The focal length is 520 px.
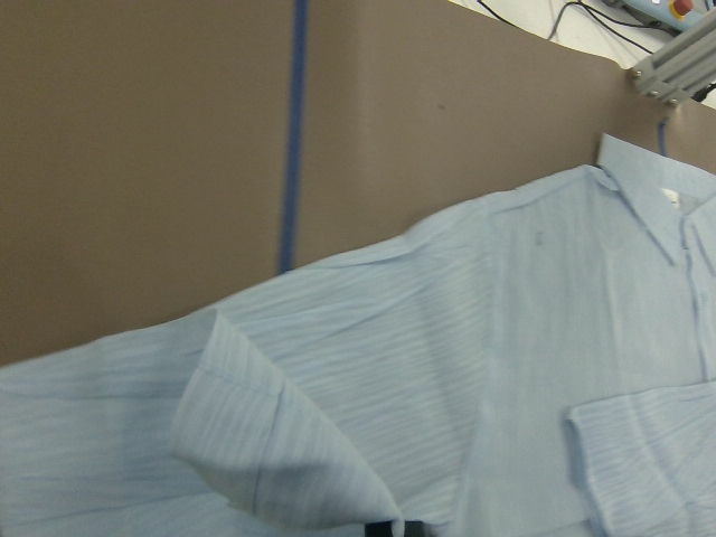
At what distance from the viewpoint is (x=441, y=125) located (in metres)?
0.399

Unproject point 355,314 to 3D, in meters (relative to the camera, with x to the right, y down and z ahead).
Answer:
(-0.002, 0.026, 0.317)

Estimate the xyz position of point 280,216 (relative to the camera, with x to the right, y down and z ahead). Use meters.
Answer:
(-0.047, -0.033, 0.315)

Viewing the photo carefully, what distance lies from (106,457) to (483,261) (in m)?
0.265

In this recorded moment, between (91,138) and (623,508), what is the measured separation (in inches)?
16.44

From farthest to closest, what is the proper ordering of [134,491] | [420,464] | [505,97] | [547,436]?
[505,97]
[547,436]
[420,464]
[134,491]

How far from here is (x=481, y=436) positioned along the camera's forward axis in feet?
1.087

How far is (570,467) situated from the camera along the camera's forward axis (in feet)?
1.169

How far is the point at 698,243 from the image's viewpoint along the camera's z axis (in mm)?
512

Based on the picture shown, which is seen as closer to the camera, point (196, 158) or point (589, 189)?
point (196, 158)

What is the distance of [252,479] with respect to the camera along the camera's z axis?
19.0 centimetres

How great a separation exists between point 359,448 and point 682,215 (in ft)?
1.375

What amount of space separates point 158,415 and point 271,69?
0.226 meters

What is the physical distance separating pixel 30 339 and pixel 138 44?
0.180m

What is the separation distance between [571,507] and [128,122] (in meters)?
0.366

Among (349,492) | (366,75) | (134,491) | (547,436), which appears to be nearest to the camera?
(349,492)

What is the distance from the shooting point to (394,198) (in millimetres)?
358

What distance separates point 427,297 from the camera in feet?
1.133

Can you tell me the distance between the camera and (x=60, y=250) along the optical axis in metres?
0.256

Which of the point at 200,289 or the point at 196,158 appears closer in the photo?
the point at 200,289

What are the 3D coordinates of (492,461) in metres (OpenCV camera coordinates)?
(0.085, 0.120, 0.330)

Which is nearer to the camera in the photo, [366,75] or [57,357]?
[57,357]

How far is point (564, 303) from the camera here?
0.402m
